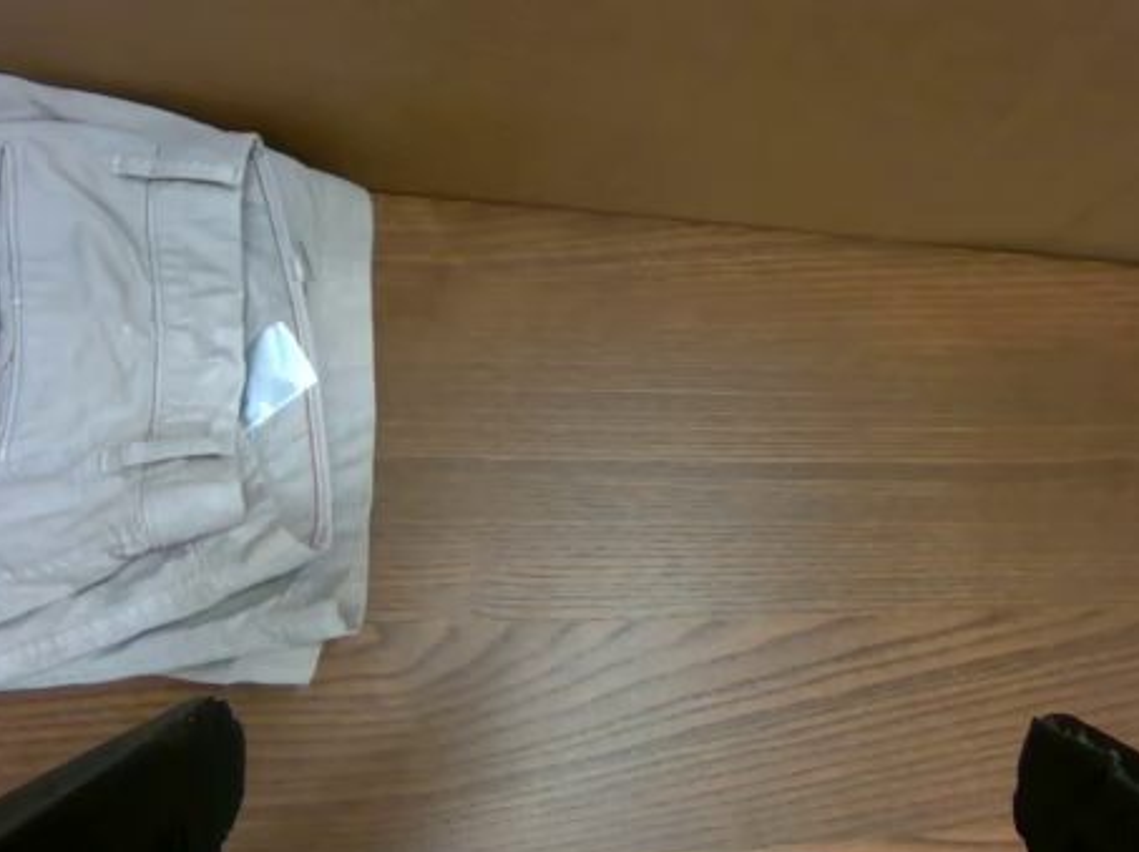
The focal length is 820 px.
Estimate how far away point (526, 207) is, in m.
0.51
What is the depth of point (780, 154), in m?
0.47
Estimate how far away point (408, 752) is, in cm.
40.3
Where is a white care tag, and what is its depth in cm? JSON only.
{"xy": [282, 378], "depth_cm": 39.6}
